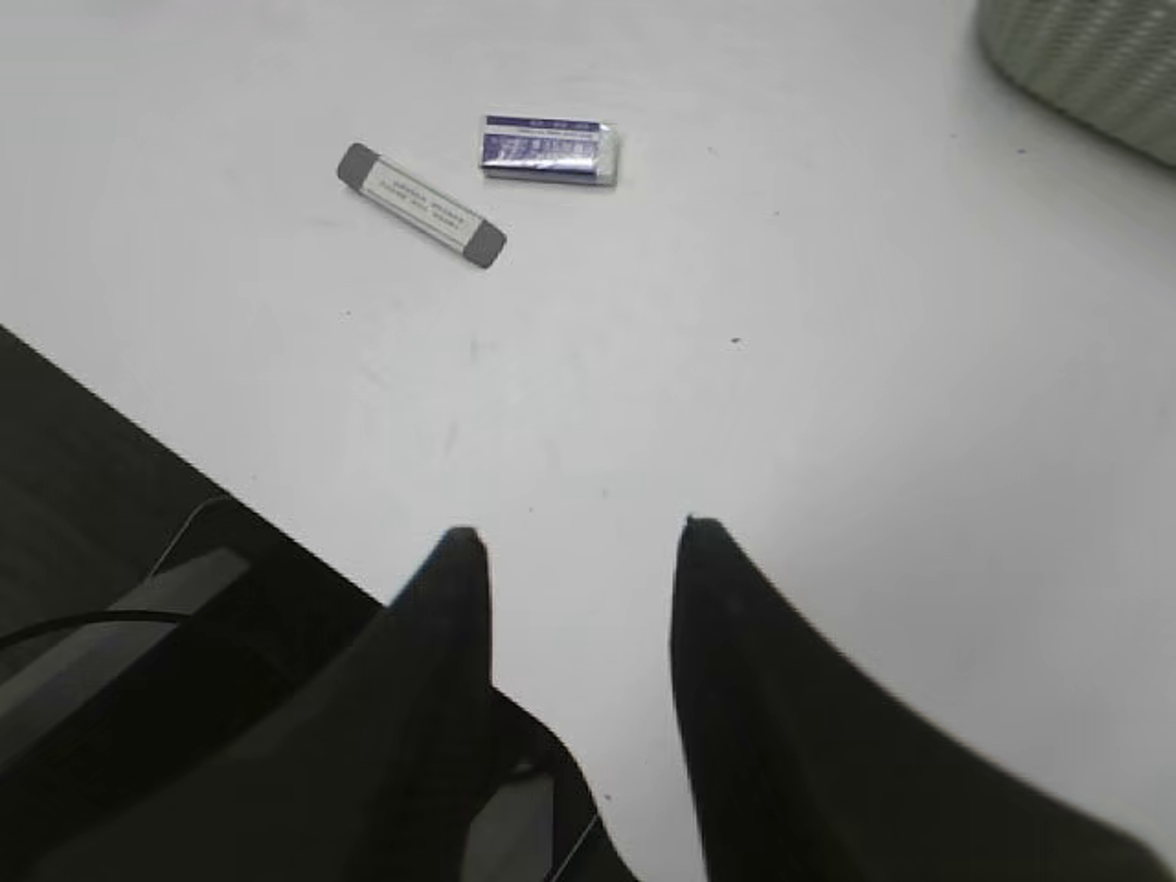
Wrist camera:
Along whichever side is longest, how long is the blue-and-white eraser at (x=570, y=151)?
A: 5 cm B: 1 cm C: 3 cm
A
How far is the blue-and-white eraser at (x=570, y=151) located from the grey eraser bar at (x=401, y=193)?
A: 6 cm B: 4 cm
A
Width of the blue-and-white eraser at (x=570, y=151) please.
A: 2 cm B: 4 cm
A
